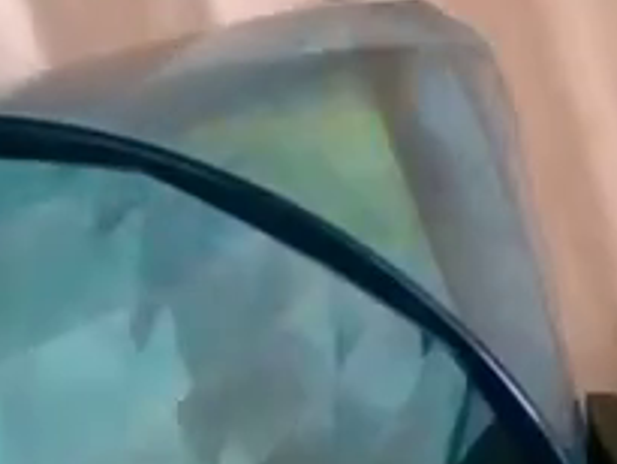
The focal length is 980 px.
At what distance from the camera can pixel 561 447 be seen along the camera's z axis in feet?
0.283

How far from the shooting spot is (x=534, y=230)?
279 mm

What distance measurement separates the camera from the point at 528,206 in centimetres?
27.8

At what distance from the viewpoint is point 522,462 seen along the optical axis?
83 mm

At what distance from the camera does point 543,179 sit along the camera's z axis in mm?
276

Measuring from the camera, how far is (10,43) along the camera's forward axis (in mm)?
277

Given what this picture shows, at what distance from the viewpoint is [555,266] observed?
280 millimetres

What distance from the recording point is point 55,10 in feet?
0.902

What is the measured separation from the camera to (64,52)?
0.276 meters
